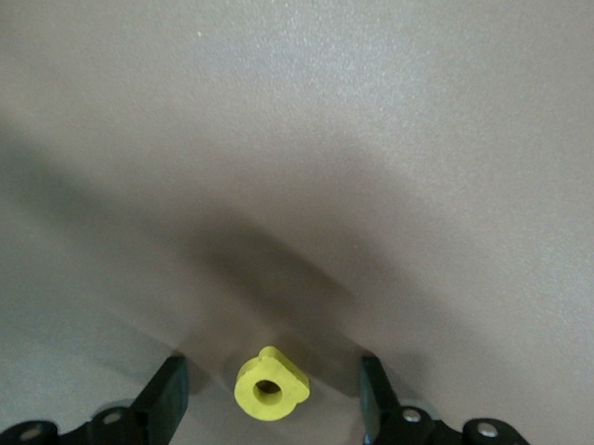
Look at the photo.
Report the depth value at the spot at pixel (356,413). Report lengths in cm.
15.1 cm.

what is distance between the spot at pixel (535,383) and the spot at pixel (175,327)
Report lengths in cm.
14.2 cm.

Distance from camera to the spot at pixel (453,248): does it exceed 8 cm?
Yes.

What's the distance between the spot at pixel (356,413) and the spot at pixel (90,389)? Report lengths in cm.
10.6 cm.

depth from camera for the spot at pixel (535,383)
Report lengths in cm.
14.8 cm.

